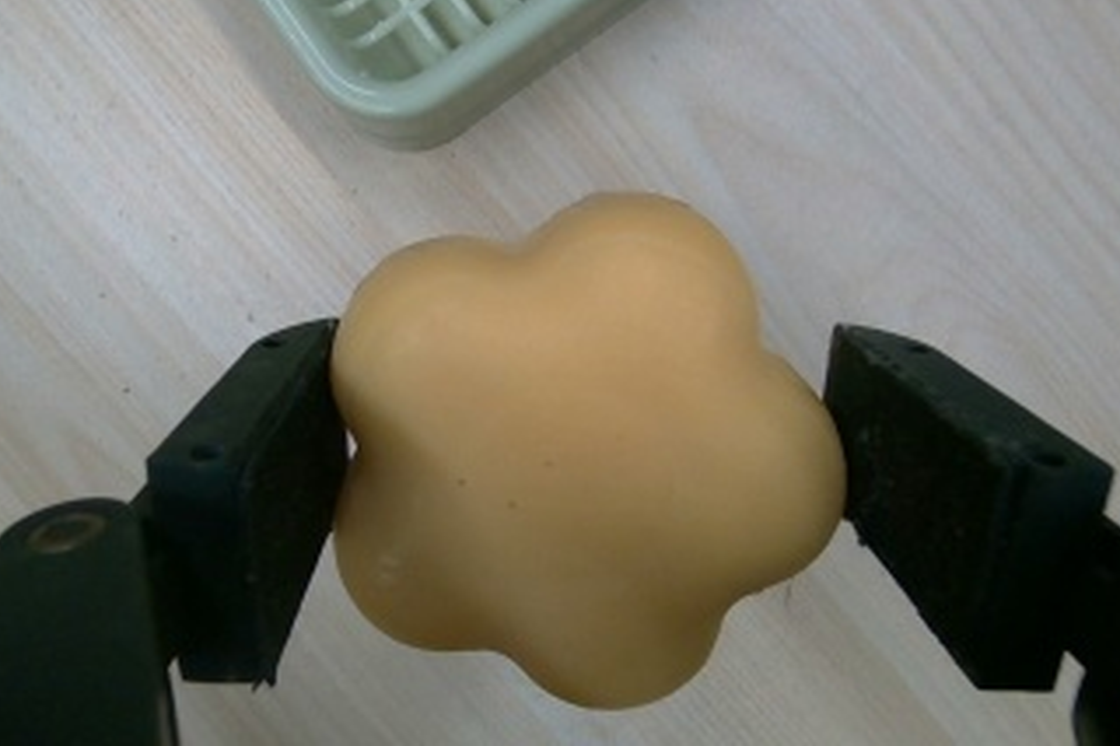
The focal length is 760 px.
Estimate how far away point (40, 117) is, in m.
0.191
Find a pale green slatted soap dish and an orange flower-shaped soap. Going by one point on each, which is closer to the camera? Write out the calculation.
Pale green slatted soap dish: at (428, 1), depth ≈ 17.4 cm
Orange flower-shaped soap: at (593, 488), depth ≈ 7.6 cm
Depths: 7.6 < 17.4
Closer to the camera: orange flower-shaped soap
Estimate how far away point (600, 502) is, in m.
0.076
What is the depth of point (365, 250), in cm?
19.3
